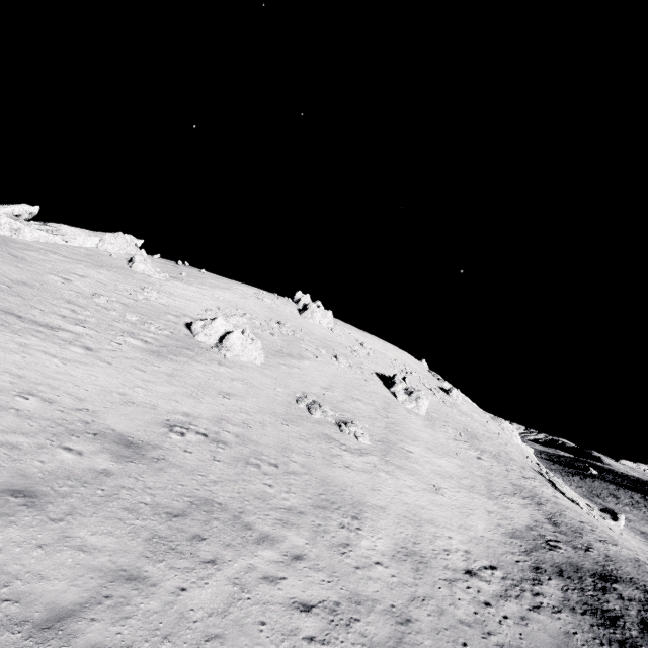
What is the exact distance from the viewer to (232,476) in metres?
14.9

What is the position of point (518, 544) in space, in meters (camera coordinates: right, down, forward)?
(12.80, 14.46, 21.28)

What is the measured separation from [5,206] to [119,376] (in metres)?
59.5

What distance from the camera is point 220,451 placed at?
16.3 m

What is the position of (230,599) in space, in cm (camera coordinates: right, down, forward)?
(-274, 807, 948)

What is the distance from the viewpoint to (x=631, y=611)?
17328 millimetres

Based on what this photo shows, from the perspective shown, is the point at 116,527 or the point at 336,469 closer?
the point at 116,527

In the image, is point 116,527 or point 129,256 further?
point 129,256

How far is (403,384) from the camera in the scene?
44.1 metres

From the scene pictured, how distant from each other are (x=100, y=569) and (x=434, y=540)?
52.6 feet

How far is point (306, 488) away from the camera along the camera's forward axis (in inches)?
659

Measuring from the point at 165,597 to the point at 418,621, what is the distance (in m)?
8.94

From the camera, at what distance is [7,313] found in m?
19.5

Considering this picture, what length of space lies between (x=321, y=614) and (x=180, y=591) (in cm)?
447

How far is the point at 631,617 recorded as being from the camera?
1680cm

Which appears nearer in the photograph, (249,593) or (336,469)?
(249,593)

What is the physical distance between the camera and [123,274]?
37906 millimetres

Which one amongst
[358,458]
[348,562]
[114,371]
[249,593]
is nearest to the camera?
[249,593]

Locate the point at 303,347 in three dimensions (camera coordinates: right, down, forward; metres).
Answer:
(-2.68, 3.08, 41.88)

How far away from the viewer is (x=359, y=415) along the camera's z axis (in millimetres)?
30906

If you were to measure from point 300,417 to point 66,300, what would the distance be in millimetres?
20254

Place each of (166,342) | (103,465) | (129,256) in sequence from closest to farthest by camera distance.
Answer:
(103,465), (166,342), (129,256)

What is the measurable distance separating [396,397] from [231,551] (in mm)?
33153
